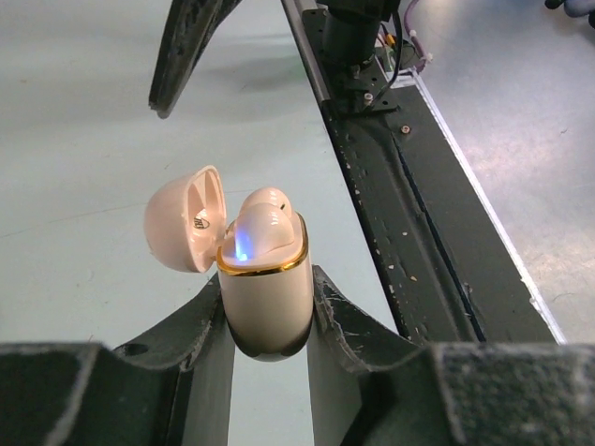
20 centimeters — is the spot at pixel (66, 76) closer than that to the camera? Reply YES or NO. NO
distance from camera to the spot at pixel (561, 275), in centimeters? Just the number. 37.0
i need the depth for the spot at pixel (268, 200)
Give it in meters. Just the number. 0.114
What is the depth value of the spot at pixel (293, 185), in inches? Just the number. 15.7
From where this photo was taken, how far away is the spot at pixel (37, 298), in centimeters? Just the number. 31.9
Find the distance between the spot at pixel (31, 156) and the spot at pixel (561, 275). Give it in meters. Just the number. 0.519
